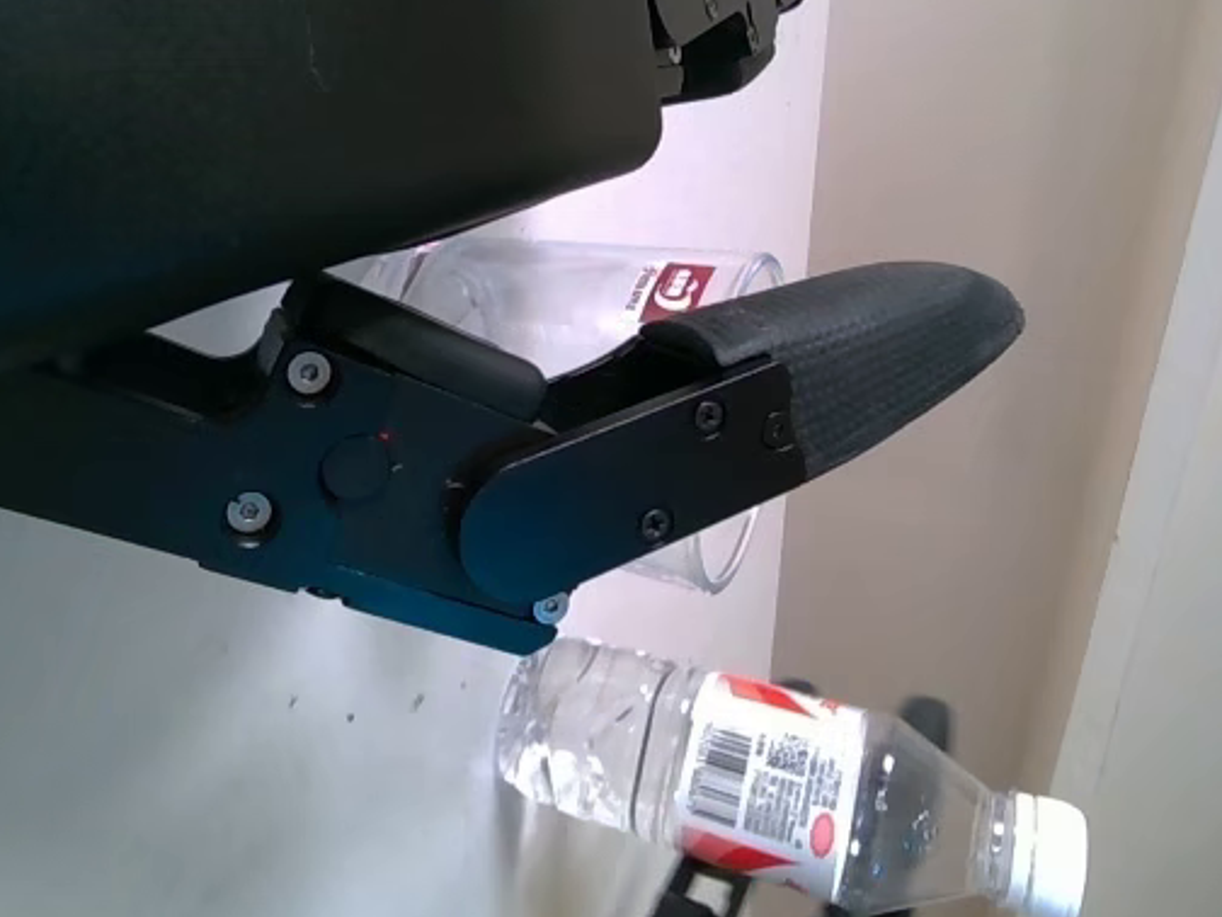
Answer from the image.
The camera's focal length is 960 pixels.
Looking through the camera, the bottle at <769, 775> is about 28.9 centimetres away.
The bottle at <769, 775> is approximately 5.6 centimetres in width.
Along its longest axis, the bottle at <769, 775> measures 18.3 centimetres.
